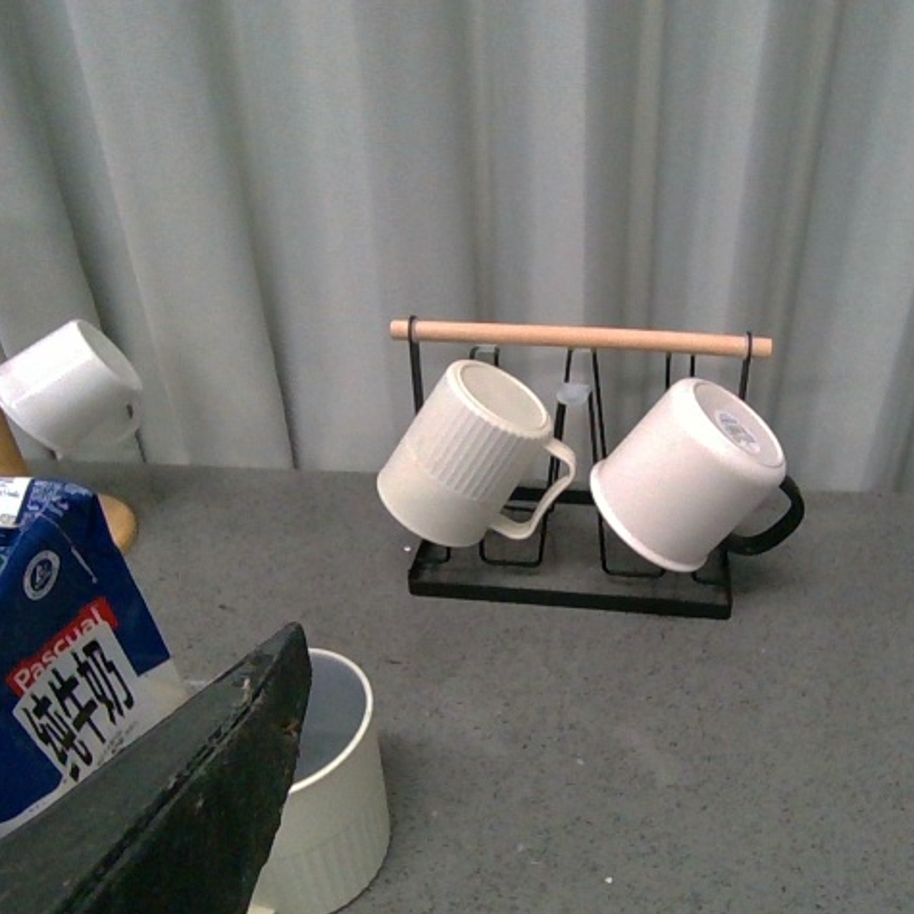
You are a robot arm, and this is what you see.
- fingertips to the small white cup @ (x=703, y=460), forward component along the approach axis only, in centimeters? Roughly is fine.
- 30 cm.
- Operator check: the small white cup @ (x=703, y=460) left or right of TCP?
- Right.
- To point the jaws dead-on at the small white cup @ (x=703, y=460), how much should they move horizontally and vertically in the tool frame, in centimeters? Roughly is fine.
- 8 cm to the right and 14 cm down.
